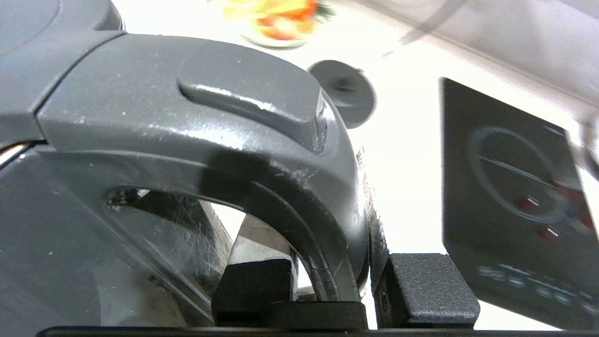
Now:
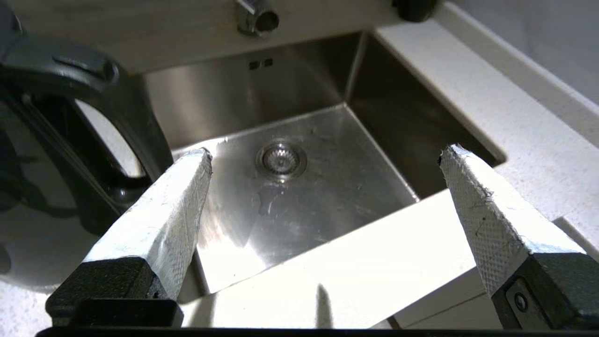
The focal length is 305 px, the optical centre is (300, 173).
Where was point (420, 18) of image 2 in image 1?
out of view
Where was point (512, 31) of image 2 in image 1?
out of view
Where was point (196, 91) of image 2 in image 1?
out of view
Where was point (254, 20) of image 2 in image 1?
out of view
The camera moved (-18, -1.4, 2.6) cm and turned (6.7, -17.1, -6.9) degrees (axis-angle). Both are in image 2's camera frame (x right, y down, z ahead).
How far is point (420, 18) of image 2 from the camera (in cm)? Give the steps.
Match in image 1: out of view, so can't triangulate
Estimated depth ≈ 65.4 cm
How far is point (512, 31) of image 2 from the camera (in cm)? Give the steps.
Match in image 1: out of view, so can't triangulate
Estimated depth ≈ 55.5 cm
